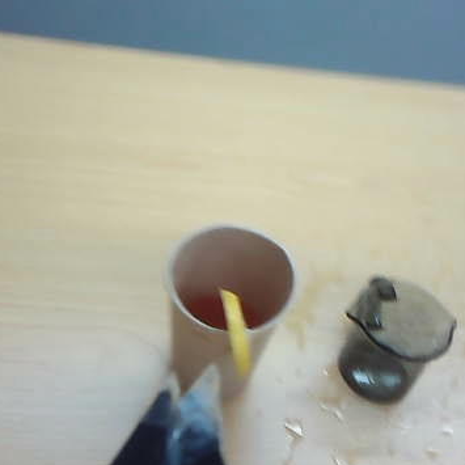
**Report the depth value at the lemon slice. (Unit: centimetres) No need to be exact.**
28 centimeters, roughly.

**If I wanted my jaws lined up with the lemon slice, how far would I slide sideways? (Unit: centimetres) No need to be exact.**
It's 1 centimeter right.

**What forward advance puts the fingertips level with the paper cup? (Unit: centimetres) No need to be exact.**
I'd say 17 centimeters.

